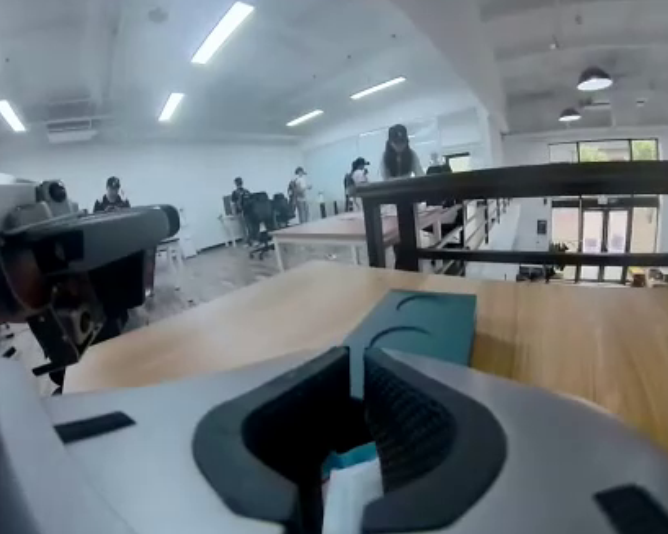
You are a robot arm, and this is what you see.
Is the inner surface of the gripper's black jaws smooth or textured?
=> Textured
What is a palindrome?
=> A palindrome is a word or phrase that reads the same forwards and backwards.
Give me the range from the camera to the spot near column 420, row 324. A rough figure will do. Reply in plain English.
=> 0.3 m.
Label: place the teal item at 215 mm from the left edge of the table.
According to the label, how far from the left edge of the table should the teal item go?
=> 215 mm
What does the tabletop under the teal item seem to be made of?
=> It seems to be made of light-coloured wood or a wood-look laminate.
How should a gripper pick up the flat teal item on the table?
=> Grip it gently by an edge
